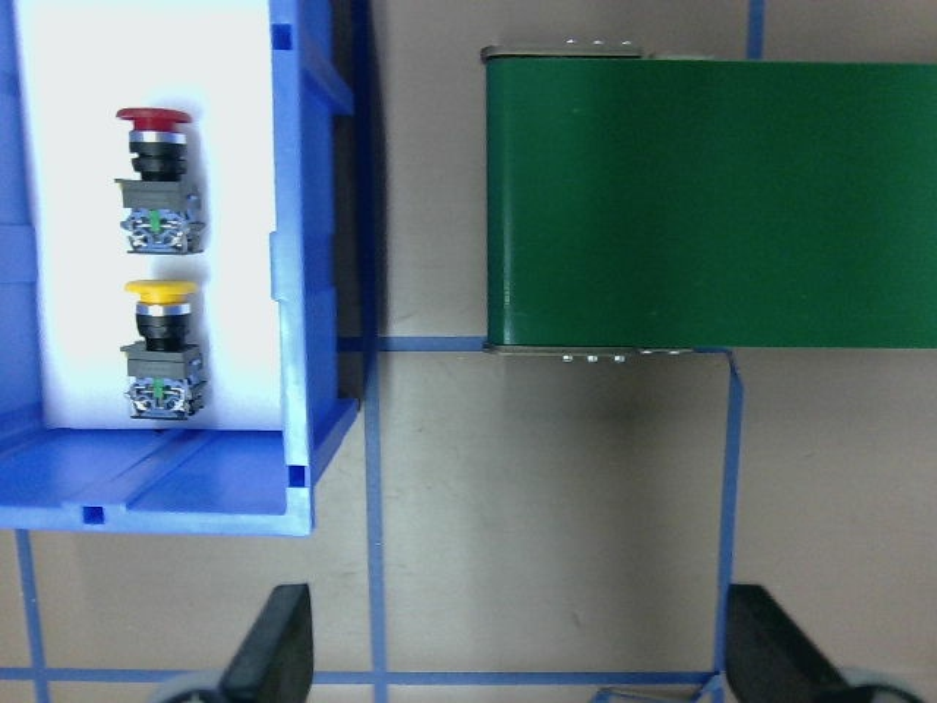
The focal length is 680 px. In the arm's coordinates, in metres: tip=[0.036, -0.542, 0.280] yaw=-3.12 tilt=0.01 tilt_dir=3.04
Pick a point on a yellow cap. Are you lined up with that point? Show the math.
Yellow cap: at (154, 292)
Going straight down, the gripper lands at: (490, 391)
Gap right in the image ≈ -0.184 m
Gap up in the image ≈ 0.070 m
Image right, in the arm's axes = (cos(yaw), sin(yaw)) = (cos(-3.12), sin(-3.12)) = (-1.000, -0.022)
Image up, in the arm's axes = (-sin(yaw), cos(yaw)) = (0.022, -1.000)
Move = gap right × image right + gap up × image up = -0.184 × (-1.000, -0.022) + 0.070 × (0.022, -1.000) = (0.186, -0.066) m
Goal = tip + move = (0.036, -0.542) + (0.186, -0.066) = (0.222, -0.608) m
Distance to move = √(0.186² + (-0.066)²) = 0.197 m
Lined up (within 0.02 m)? 0.197 ≥ 0.02, so no
